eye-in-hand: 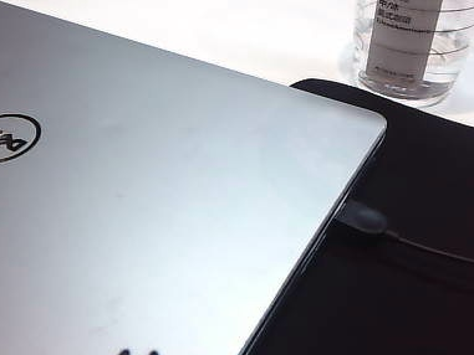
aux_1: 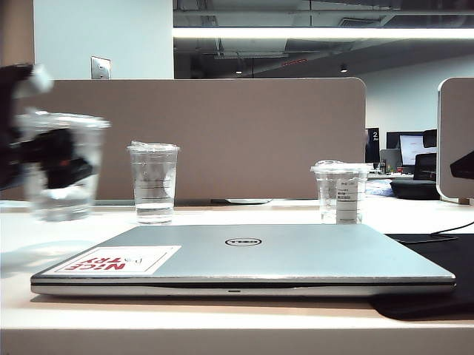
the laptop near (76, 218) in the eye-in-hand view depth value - 24 centimetres
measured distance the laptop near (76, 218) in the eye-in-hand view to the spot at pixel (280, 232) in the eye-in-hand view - 9 centimetres
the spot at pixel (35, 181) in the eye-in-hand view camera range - 25 centimetres
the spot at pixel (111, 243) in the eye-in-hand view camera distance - 23 centimetres
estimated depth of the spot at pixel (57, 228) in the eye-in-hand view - 23 centimetres
